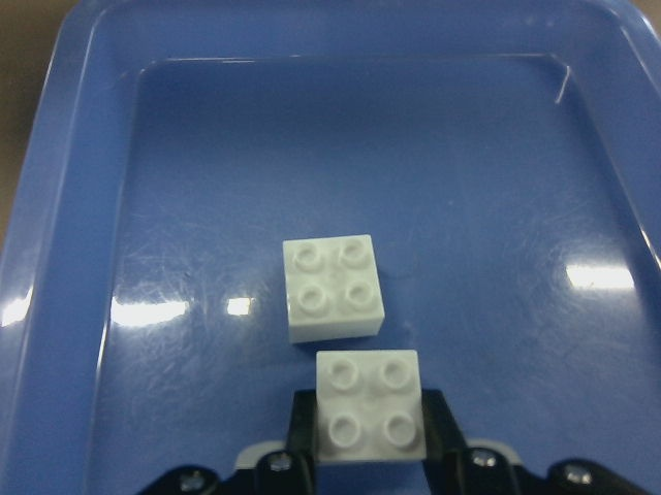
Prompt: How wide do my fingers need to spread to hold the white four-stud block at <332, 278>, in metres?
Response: Best guess: 0.03 m.

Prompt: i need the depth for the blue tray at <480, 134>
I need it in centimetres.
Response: Around 22 cm.

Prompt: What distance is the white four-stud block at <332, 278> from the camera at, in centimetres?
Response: That's 16 cm.

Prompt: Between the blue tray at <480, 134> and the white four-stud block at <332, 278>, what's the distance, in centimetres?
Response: Roughly 11 cm in a straight line.

